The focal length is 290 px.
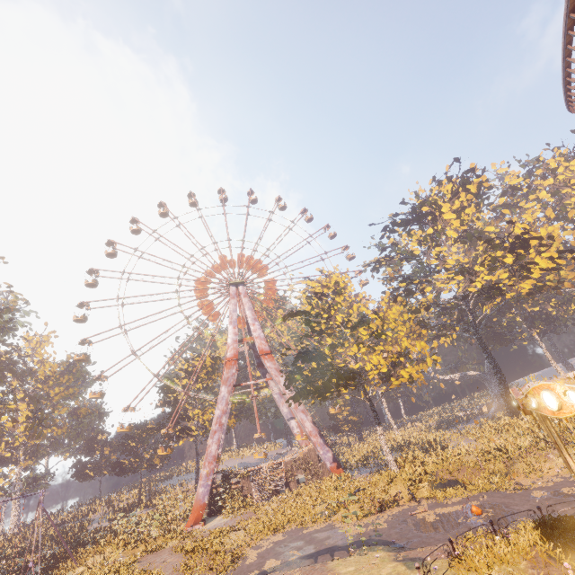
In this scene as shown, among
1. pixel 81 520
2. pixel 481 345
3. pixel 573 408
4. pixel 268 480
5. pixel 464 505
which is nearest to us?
pixel 573 408

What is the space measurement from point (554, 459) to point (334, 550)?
53.1ft

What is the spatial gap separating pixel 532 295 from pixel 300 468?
109 feet

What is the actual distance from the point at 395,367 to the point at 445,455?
8417 mm

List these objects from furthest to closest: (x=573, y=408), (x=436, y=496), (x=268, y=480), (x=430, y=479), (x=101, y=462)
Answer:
1. (x=101, y=462)
2. (x=268, y=480)
3. (x=430, y=479)
4. (x=436, y=496)
5. (x=573, y=408)

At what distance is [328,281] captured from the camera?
89.5ft

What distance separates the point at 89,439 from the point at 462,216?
74810 millimetres

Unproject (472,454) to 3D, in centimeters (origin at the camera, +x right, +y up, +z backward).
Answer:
(1549, -1398, -2412)

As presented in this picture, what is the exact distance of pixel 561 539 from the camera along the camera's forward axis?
949 centimetres

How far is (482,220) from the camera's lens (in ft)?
173

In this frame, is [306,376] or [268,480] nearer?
[306,376]

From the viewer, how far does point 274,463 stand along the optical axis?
32.8 m

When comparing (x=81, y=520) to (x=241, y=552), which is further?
(x=81, y=520)

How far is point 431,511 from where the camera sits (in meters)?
17.5

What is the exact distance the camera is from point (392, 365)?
2983cm

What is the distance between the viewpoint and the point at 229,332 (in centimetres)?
3831

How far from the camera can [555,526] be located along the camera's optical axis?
33.3ft

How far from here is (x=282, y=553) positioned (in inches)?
663

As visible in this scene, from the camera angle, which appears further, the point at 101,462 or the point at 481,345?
the point at 101,462

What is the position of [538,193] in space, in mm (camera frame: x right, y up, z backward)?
(38731, 14481, -44344)

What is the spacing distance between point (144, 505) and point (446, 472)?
43241 mm

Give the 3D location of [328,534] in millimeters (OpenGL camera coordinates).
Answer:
(2582, -15575, -18156)

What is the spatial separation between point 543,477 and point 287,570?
17.3 m
